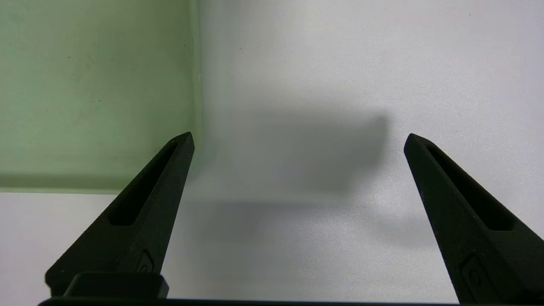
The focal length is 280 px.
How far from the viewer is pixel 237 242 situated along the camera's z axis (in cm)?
16.2

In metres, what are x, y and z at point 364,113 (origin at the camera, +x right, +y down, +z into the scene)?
(0.047, -0.022, 0.145)

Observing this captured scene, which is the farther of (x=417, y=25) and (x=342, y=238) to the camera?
(x=342, y=238)

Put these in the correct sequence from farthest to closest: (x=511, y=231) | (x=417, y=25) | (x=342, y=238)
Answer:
(x=342, y=238)
(x=417, y=25)
(x=511, y=231)

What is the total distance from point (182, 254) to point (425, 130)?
0.155m

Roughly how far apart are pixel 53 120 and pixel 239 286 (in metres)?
0.144

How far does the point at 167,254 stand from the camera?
16.7cm

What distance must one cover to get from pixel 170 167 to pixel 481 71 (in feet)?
0.507

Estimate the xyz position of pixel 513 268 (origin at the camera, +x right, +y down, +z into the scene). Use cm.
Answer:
(5.4, 2.6, 6.1)

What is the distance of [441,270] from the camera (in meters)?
0.157

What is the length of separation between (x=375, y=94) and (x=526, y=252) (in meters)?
0.096

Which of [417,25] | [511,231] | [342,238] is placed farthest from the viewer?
[342,238]

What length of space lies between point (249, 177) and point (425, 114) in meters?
0.099

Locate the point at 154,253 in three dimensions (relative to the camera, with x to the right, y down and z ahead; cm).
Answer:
(-3.5, 2.9, 8.1)

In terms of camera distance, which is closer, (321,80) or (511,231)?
(511,231)

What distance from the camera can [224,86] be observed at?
0.484ft

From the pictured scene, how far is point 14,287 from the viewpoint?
0.580 ft

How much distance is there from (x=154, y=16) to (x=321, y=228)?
14.5 cm

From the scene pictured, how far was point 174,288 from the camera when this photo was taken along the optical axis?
6.70 inches

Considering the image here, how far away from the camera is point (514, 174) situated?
146mm

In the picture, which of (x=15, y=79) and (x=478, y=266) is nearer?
(x=478, y=266)

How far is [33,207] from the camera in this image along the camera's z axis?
16.6 centimetres

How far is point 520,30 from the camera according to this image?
0.134 meters
